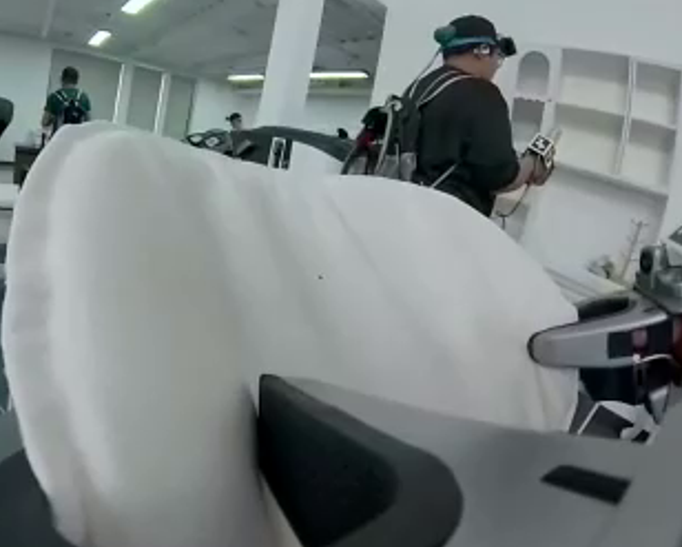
Work out how far the spot at 271,142 is from the camera's viewpoint.
(A) 148 cm
(B) 97 cm
A
Tell me the distance between the spot at 271,142 and the spot at 291,114.
(A) 320 cm
(B) 69 cm
(C) 692 cm
(D) 148 cm
B
i need the depth for the spot at 244,156
(A) 154 cm
(B) 237 cm
A
